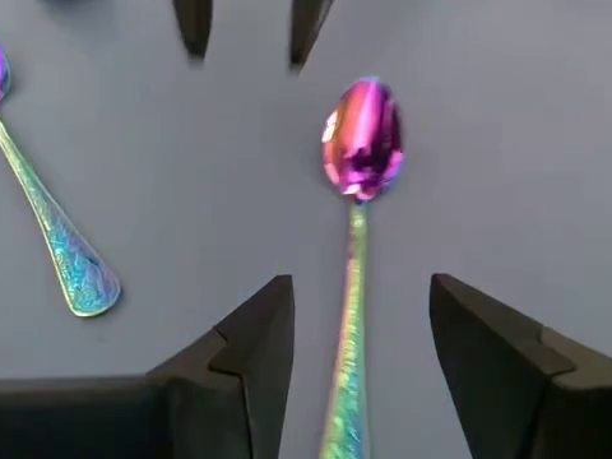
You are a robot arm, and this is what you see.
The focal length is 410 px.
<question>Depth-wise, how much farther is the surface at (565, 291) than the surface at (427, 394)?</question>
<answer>About 3.1 centimetres further away.</answer>
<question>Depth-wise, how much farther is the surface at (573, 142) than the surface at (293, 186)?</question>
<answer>About 3.8 centimetres further away.</answer>
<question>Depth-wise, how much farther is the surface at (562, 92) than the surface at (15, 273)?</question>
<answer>About 10.1 centimetres further away.</answer>
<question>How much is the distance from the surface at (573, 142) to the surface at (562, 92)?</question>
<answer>My estimate is 4.9 centimetres.</answer>
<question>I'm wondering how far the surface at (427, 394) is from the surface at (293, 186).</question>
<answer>It's about 11.6 centimetres.</answer>
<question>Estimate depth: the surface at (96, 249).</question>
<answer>Estimated at 18.9 centimetres.</answer>
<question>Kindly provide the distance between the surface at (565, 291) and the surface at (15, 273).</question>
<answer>About 25.0 centimetres, straight-line.</answer>
